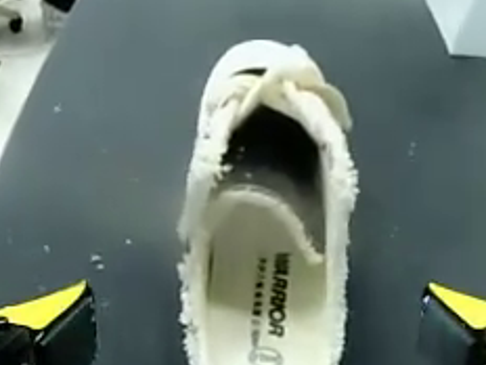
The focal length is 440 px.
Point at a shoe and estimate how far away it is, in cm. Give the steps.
Pixel: (271, 181)
Opposite edges: (180, 232), (345, 246)
Apparent size = √((345 - 180)² + (246 - 232)²) = 166 px
Actual size ≈ 7.7 cm
Depth = focal length · actual size / apparent size = 440 · 7.7 / 166 = 20.4 cm
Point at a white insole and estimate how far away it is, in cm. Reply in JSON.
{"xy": [267, 321], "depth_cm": 22.0}
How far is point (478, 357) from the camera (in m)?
0.062
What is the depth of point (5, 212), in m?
0.280
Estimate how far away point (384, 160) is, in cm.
32.1
